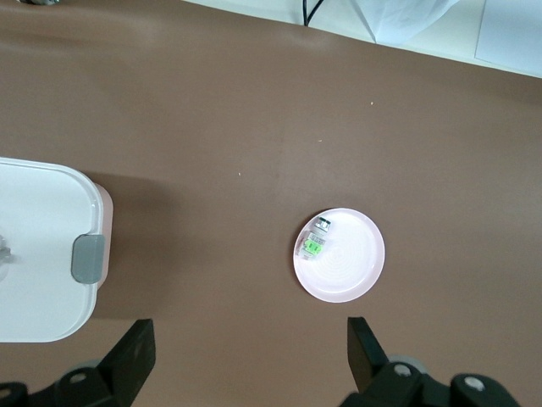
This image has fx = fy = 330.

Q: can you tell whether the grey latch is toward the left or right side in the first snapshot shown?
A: left
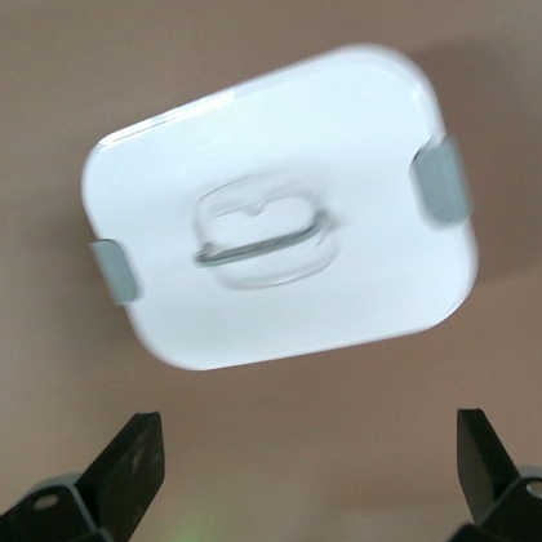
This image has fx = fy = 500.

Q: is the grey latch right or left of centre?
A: right
